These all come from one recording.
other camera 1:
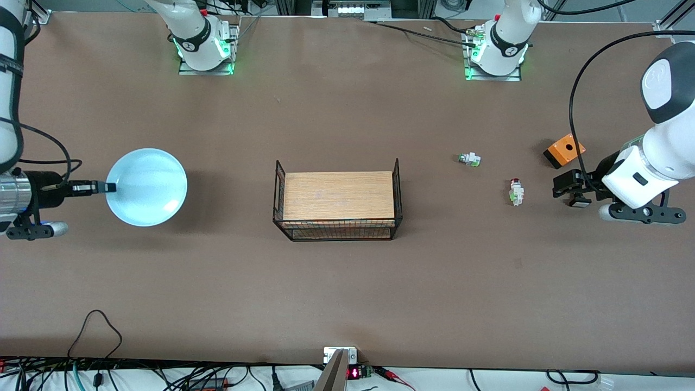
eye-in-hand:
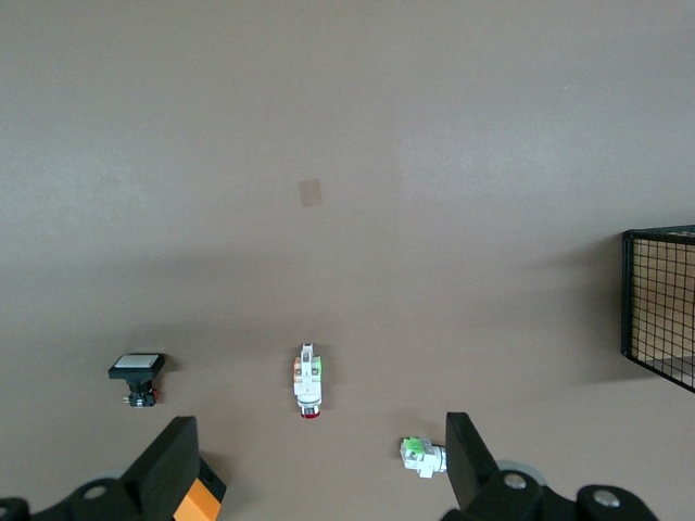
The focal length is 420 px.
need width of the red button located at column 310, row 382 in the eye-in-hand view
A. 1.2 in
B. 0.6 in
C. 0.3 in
A.
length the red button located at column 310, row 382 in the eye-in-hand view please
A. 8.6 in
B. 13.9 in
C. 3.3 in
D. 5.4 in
C.
